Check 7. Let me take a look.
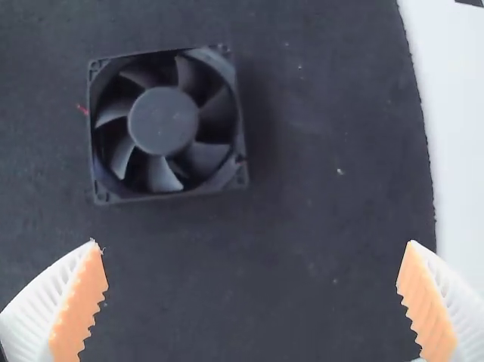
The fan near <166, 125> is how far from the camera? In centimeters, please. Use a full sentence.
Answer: The z-distance from the camera to the fan near <166, 125> is 22.9 centimeters.
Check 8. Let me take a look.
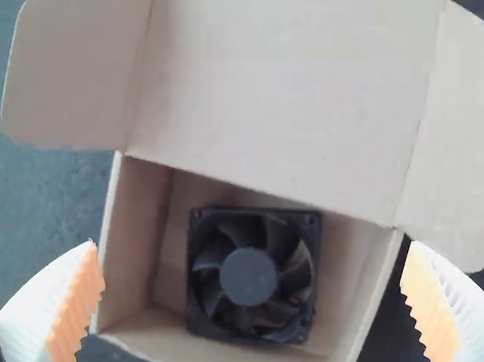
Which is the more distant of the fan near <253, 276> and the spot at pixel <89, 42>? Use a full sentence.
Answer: Of the fan near <253, 276> and the spot at pixel <89, 42>, the more distant from the viewpoint is the fan near <253, 276>.
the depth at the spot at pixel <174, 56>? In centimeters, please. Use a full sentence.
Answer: The scene depth at the spot at pixel <174, 56> is 21.9 centimeters.
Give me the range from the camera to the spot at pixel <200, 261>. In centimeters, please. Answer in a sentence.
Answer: The distance between the camera and the spot at pixel <200, 261> comes out to 29.9 centimeters.
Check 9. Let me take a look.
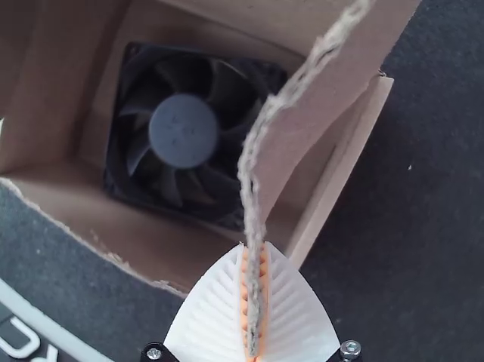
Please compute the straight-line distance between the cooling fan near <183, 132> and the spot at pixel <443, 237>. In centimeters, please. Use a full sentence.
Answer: The straight-line distance between the cooling fan near <183, 132> and the spot at pixel <443, 237> is 17.0 centimeters.
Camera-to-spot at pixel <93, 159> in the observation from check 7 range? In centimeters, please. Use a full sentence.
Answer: The camera sees the spot at pixel <93, 159> in the observation from check 7 at a depth of 23.4 centimeters.
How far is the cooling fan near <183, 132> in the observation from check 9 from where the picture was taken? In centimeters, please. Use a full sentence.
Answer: From where the picture was taken, the cooling fan near <183, 132> in the observation from check 9 is about 22.5 centimeters away.
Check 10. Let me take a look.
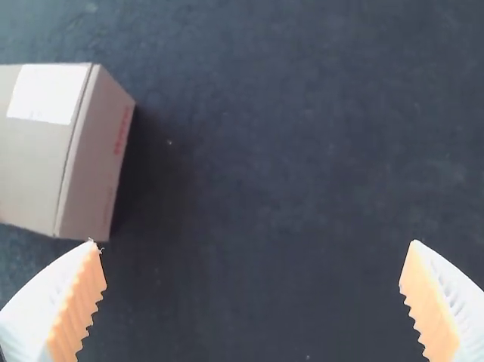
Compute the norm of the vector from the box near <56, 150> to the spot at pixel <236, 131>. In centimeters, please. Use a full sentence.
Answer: Measured in 3D, the distance from the box near <56, 150> to the spot at pixel <236, 131> is 15.3 centimeters.
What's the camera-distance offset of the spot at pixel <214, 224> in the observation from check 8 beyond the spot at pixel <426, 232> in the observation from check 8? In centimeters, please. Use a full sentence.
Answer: Seen from the camera, the spot at pixel <214, 224> in the observation from check 8 lies further off than the spot at pixel <426, 232> in the observation from check 8 by about 9.6 centimeters.
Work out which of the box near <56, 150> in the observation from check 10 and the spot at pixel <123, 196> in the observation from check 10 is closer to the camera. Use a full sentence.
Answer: Of the spot at pixel <123, 196> in the observation from check 10 and the box near <56, 150> in the observation from check 10, the one nearer the lens is the box near <56, 150> in the observation from check 10.
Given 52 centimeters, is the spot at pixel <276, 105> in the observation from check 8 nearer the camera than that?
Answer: yep
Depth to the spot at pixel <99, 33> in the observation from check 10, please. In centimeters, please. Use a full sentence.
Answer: The depth of the spot at pixel <99, 33> in the observation from check 10 is 37.9 centimeters.
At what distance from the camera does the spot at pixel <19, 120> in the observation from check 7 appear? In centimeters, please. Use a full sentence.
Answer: Relative to the camera, the spot at pixel <19, 120> in the observation from check 7 sits at a depth of 25.0 centimeters.
